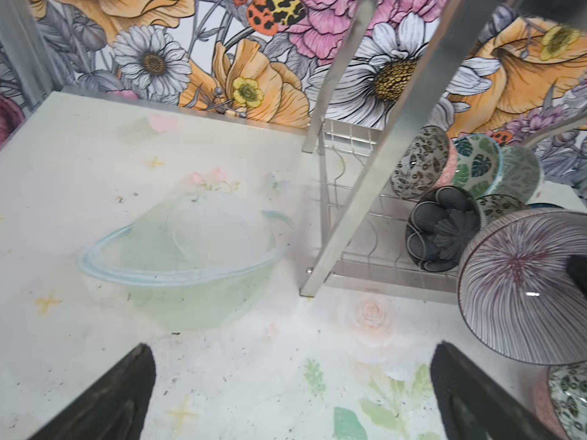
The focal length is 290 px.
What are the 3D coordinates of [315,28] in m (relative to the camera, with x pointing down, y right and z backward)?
(-0.293, 0.035, -0.449)

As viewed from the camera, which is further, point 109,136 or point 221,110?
point 221,110

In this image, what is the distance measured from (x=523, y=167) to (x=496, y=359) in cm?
27.7

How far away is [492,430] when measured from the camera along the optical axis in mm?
74

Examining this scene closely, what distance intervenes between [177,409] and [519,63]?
0.705 metres

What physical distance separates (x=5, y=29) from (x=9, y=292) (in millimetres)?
385

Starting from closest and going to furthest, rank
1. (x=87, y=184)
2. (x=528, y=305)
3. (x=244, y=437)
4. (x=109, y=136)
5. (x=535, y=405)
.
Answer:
(x=528, y=305) → (x=244, y=437) → (x=535, y=405) → (x=87, y=184) → (x=109, y=136)

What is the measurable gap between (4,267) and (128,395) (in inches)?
14.71

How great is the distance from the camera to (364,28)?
31.2 cm

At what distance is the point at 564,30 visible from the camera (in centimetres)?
44.9

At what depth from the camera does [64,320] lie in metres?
0.316

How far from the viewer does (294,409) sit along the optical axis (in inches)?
12.52

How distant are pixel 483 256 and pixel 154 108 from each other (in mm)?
566

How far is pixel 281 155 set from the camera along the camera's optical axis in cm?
52.3

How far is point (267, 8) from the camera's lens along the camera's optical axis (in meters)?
0.427

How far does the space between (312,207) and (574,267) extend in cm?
31.7

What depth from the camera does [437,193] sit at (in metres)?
0.410

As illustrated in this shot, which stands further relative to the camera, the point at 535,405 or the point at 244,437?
the point at 535,405

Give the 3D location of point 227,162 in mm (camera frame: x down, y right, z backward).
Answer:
(-94, -112, -486)

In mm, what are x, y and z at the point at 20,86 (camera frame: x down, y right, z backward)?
(-214, -465, -476)

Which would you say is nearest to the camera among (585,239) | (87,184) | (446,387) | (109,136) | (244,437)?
(446,387)

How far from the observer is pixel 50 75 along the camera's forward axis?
1.645 ft

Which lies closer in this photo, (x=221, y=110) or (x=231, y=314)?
(x=231, y=314)
